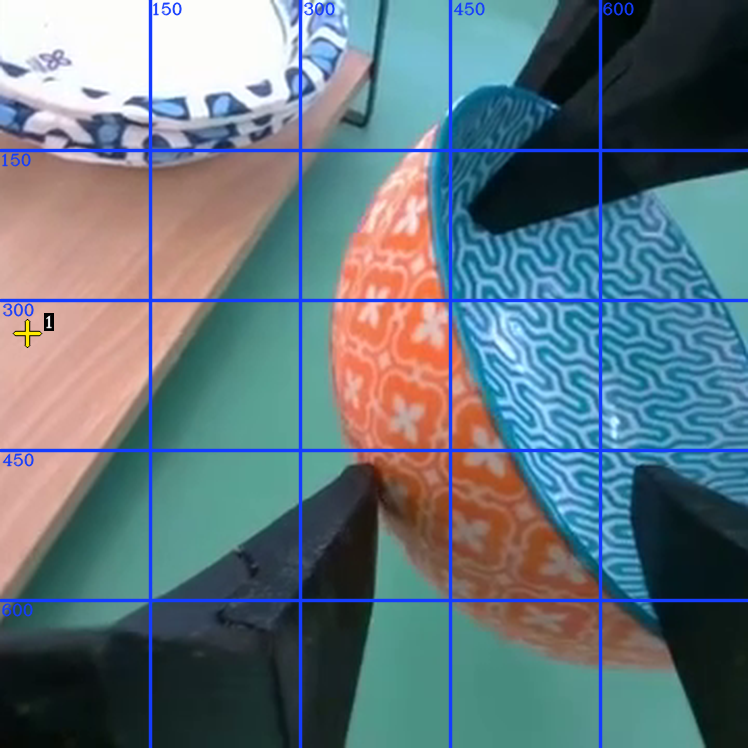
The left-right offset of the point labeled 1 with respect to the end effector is 178 mm left.
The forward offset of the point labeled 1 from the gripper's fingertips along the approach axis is 160 mm.
